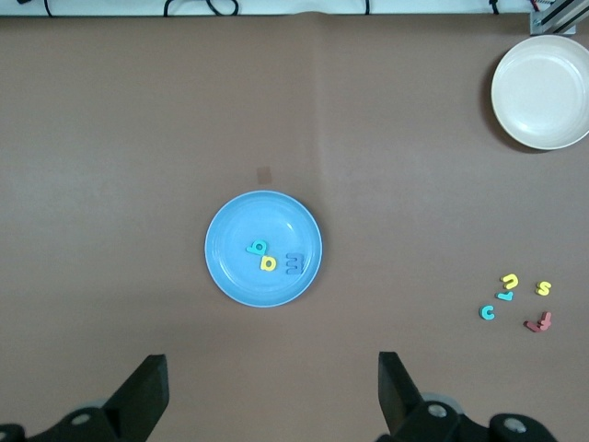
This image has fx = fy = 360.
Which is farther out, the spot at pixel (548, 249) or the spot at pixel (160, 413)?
The spot at pixel (548, 249).
